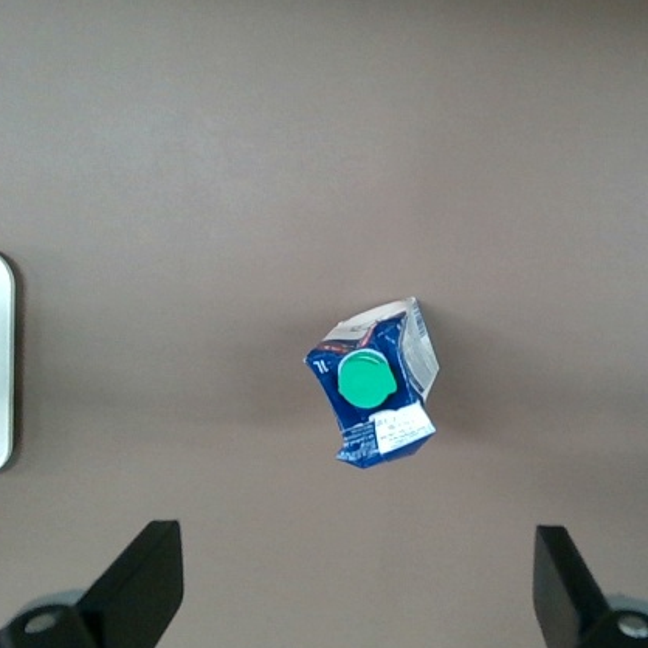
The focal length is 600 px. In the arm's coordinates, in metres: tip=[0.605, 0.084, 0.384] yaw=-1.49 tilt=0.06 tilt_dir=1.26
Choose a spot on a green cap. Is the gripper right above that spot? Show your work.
Green cap: at (366, 382)
Spot straight below the gripper: (401, 395)
Error right in the picture ~ -0.019 m
Error up in the picture ~ 0.009 m
Picture right, in the arm's axes = (cos(yaw), sin(yaw)) = (cos(-1.49), sin(-1.49)) = (0.081, -0.997)
Picture up, in the arm's axes = (-sin(yaw), cos(yaw)) = (0.997, 0.081)
Move = error right * picture right + error up * picture up = -0.019 * (0.081, -0.997) + 0.009 * (0.997, 0.081) = (0.007, 0.020) m
Target = tip + move = (0.605, 0.084) + (0.007, 0.020) = (0.612, 0.104) m
Distance to move = sqrt(0.007**2 + 0.020**2) = 0.021 m
Lined up (within 0.02 m)? 0.021 >= 0.02, so no
